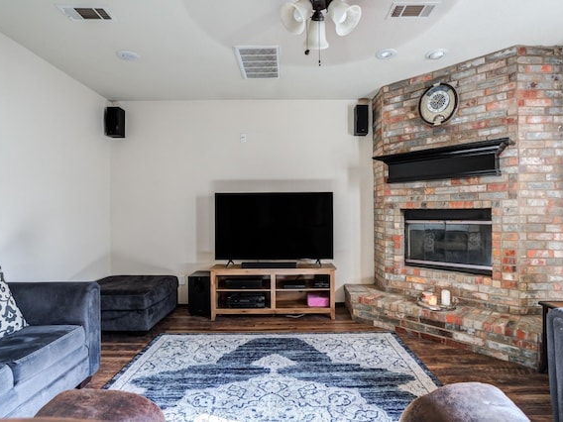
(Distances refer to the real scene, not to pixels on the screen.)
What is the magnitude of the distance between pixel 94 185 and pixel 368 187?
10.5 feet

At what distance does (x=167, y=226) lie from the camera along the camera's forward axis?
3.77 meters

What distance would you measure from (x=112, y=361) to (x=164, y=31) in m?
2.58

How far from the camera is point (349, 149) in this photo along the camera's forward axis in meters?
3.68

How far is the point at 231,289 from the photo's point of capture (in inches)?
130

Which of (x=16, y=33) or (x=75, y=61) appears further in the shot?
(x=75, y=61)

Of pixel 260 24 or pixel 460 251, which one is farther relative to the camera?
pixel 460 251

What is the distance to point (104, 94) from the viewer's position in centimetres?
359

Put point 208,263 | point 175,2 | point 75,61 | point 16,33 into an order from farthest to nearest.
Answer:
point 208,263, point 75,61, point 16,33, point 175,2

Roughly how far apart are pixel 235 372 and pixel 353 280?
76.8 inches

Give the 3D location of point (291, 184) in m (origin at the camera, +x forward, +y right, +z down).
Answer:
(3.70, 0.13, -0.32)

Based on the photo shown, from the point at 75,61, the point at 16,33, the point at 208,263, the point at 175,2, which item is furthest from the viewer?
the point at 208,263

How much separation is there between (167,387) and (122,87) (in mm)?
3038

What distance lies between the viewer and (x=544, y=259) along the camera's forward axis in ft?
8.17

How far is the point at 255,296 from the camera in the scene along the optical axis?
10.9ft

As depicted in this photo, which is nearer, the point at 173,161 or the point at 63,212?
the point at 63,212

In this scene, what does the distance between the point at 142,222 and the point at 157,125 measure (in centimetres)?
122

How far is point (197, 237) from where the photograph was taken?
3.74m

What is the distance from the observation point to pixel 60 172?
9.90ft

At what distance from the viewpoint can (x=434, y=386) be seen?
6.41 feet

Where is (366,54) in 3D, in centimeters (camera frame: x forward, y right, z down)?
(262, 74, -136)

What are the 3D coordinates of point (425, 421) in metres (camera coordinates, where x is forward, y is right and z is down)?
(1.02, 0.49, 0.72)

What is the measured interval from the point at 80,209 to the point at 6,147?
100 cm
